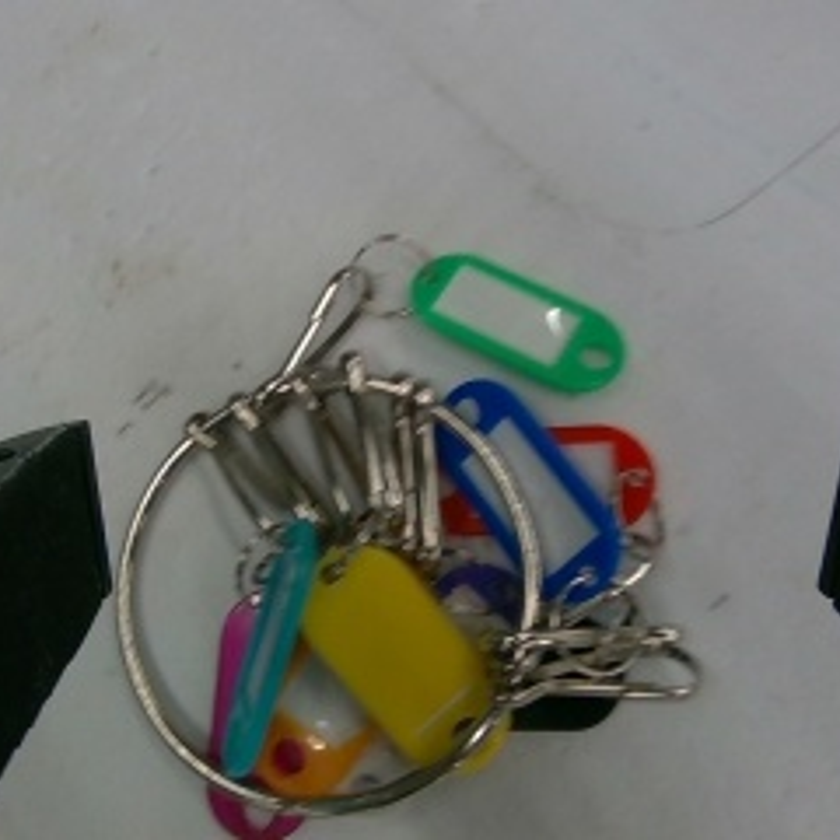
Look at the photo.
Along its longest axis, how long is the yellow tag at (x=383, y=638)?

It comes to about 4.0 centimetres.

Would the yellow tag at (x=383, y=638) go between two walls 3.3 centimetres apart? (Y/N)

Y

